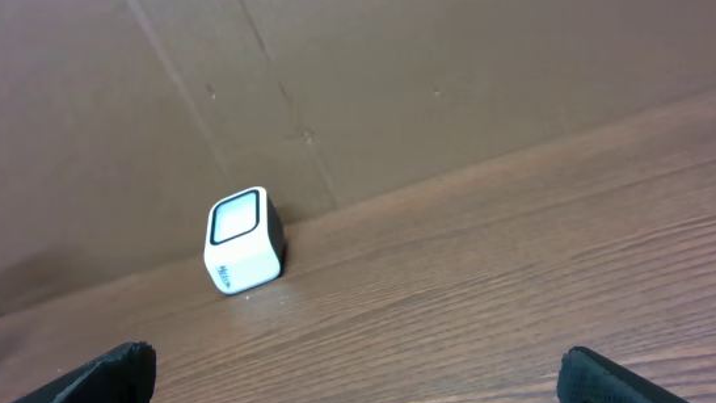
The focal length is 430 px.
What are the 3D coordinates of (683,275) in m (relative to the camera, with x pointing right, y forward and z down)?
(0.237, 0.305, 0.053)

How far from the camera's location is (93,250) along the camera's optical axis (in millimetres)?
767

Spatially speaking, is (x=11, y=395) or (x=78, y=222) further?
(x=78, y=222)

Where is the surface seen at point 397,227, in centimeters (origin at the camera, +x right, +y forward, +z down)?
(5.0, 53.3, 3.3)

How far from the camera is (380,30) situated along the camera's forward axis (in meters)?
0.539

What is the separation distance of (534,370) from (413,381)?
0.283 feet

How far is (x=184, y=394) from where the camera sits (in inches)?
15.97

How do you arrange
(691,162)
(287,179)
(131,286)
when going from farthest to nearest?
(131,286)
(287,179)
(691,162)

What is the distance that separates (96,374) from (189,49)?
585 millimetres

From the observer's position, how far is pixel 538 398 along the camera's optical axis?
0.266m

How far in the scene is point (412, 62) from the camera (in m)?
0.552

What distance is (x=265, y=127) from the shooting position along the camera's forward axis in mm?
616

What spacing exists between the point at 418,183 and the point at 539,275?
0.936 feet

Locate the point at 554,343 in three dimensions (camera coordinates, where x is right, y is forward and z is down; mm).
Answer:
(139, 297, 100)

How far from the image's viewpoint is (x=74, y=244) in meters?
0.768

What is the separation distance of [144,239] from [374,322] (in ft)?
1.710

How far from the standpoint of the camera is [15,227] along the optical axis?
2.523 ft

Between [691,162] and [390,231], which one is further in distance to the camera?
[390,231]

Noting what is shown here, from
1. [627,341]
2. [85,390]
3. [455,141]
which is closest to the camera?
[85,390]

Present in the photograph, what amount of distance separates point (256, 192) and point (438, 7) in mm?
332

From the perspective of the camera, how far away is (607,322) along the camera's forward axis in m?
0.295

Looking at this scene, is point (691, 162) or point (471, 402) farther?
point (691, 162)

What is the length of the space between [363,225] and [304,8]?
0.940ft
